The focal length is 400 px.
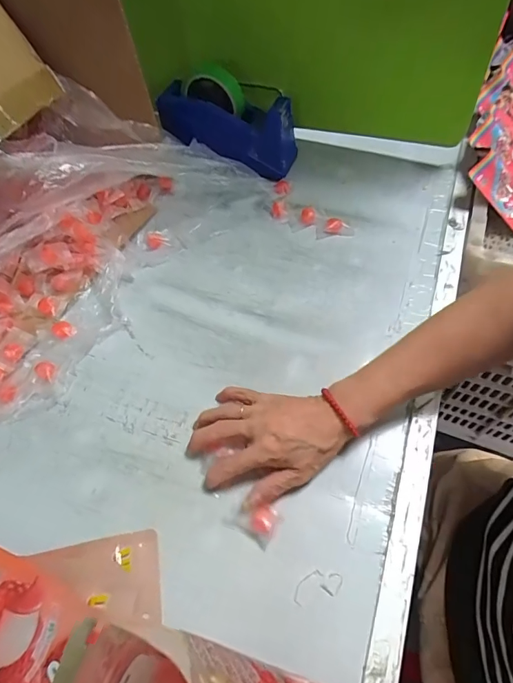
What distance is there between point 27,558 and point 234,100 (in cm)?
61.3

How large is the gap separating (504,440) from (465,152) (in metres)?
0.77

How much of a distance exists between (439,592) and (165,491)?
298 mm

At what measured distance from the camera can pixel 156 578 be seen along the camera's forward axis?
1.139 feet

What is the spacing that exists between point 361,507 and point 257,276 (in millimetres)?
302

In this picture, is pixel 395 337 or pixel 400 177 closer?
pixel 395 337

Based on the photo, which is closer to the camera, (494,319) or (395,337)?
(494,319)

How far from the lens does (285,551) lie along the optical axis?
35.2 cm

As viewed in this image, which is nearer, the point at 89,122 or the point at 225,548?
the point at 225,548

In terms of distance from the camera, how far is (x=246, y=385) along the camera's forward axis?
17.54 inches

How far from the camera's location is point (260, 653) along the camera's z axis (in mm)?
314

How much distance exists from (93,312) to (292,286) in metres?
0.26

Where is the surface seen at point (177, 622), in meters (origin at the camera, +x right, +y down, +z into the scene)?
(-0.065, 0.230, 0.326)

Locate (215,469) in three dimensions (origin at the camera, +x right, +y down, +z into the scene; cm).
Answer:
(-3.8, 12.0, 37.1)

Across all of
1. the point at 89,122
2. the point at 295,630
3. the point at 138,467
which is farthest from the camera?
the point at 89,122

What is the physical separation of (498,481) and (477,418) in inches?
24.51

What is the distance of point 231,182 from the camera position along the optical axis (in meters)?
0.59

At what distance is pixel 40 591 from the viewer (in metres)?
0.34

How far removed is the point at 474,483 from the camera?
1.456 ft

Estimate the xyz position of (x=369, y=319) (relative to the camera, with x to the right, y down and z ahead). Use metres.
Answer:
(0.135, -0.027, 0.475)

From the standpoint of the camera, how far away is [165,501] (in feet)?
1.26

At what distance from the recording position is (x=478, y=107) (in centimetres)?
67.8

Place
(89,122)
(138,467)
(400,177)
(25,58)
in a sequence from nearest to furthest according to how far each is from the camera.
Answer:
(138,467), (25,58), (89,122), (400,177)
